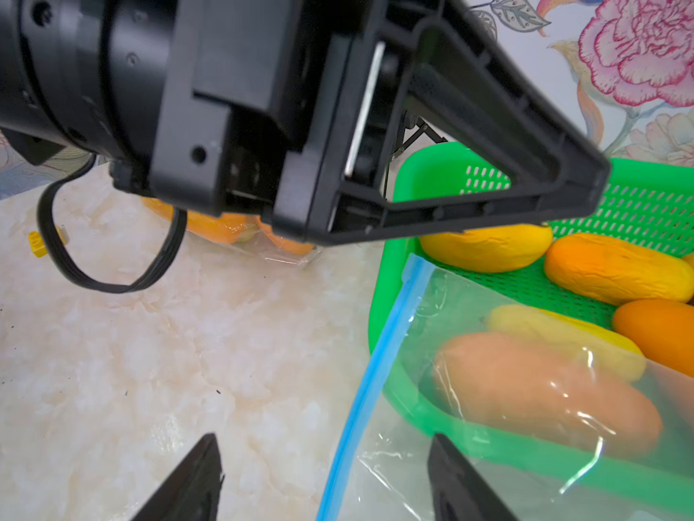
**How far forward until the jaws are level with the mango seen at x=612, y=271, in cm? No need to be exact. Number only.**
19

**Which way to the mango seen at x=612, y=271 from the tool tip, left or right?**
right

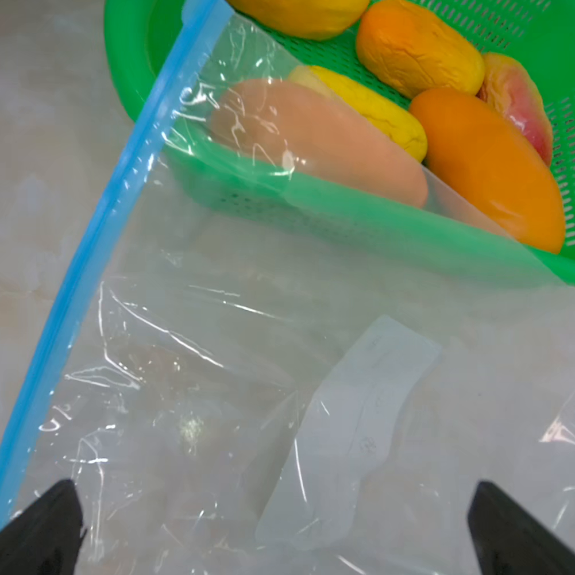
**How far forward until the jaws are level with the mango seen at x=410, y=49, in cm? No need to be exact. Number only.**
28

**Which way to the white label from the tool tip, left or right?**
right

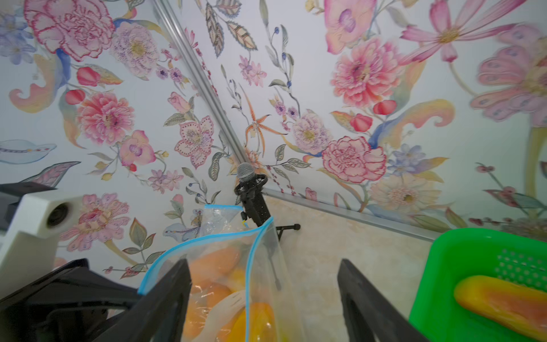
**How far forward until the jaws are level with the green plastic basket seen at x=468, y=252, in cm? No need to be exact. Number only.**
14

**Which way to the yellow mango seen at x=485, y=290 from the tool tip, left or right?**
right

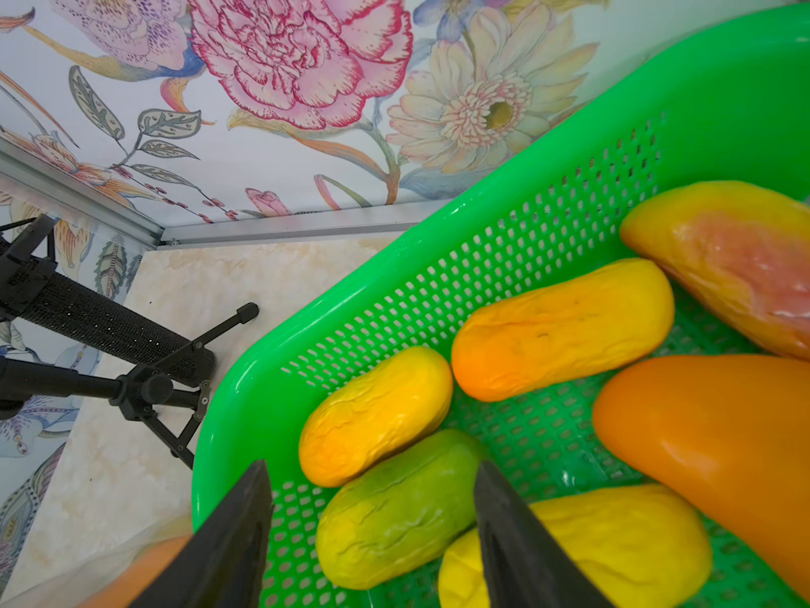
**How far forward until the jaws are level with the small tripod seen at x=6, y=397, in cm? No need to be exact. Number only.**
10

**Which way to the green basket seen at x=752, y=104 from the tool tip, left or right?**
right

